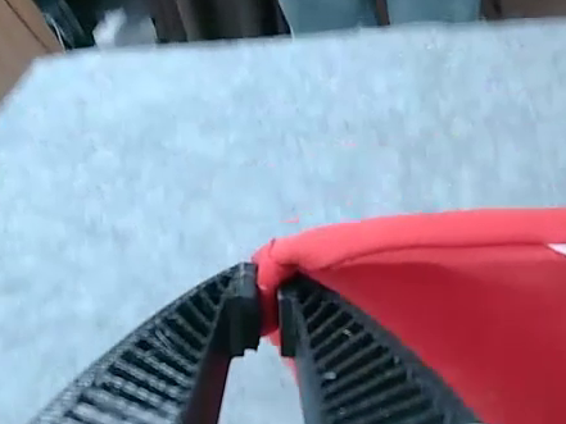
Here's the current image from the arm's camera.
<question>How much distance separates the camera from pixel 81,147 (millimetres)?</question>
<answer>Pixel 81,147 sits about 439 millimetres away.</answer>
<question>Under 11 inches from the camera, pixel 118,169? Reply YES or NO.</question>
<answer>NO</answer>
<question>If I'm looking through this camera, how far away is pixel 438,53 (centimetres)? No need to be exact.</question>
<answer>The depth is 40 centimetres.</answer>
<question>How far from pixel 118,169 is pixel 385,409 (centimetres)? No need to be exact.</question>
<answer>Close to 35 centimetres.</answer>
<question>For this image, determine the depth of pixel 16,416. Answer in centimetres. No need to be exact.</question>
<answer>31 centimetres, roughly.</answer>
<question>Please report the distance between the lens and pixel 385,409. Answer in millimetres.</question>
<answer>I'd say 89 millimetres.</answer>
